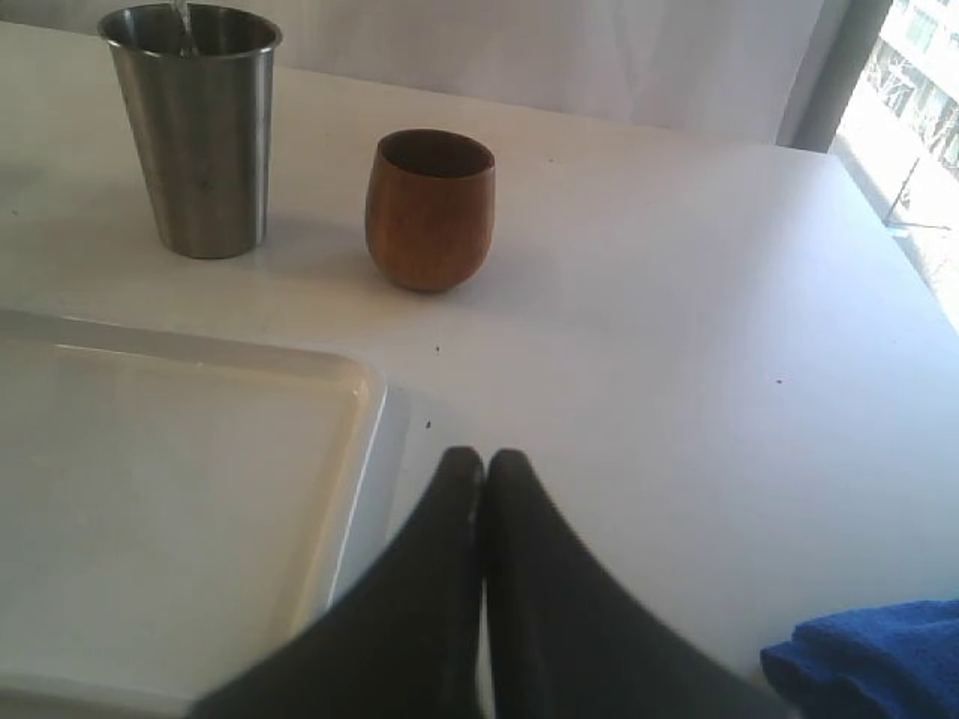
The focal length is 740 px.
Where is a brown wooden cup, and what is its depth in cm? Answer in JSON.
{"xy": [430, 195], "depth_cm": 39.1}
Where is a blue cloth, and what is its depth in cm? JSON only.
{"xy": [884, 662], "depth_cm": 23.7}
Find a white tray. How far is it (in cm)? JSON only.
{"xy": [182, 472], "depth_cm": 31.2}
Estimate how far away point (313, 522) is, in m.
0.30
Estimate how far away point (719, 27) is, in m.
0.70
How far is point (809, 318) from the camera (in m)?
0.47
